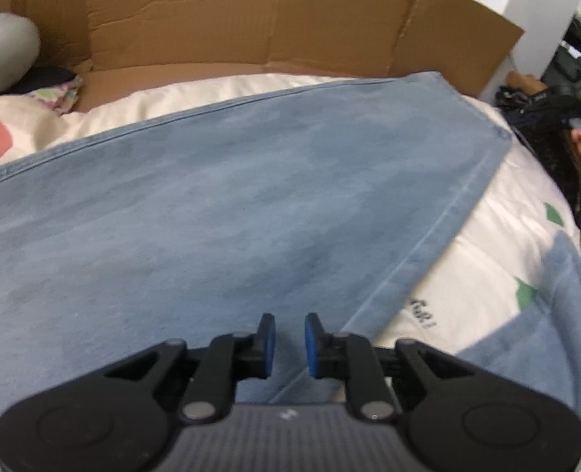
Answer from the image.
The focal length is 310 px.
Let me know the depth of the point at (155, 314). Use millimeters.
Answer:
165
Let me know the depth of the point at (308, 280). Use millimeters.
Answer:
204
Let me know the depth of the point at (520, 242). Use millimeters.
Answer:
267
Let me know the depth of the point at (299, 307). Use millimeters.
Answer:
191
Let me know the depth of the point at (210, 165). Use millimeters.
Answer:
248
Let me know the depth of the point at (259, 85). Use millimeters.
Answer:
350
